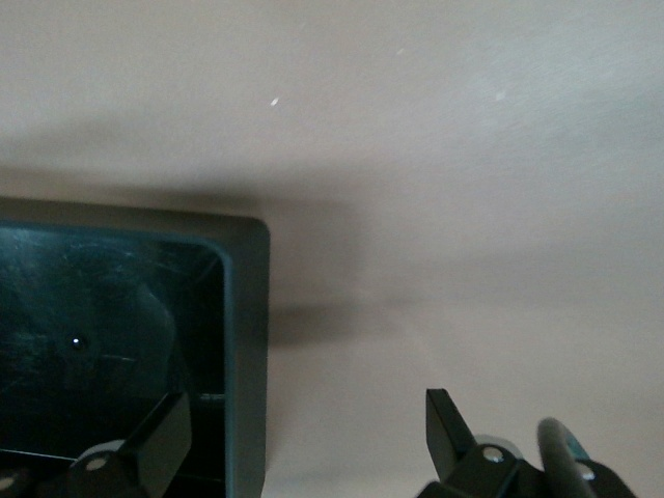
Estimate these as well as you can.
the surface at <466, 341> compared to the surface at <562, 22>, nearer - the surface at <562, 22>
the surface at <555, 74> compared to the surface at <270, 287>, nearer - the surface at <555, 74>
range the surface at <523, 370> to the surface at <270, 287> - 18.5 cm
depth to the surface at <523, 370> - 27.6 cm
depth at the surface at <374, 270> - 26.9 cm
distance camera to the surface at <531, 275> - 25.9 cm
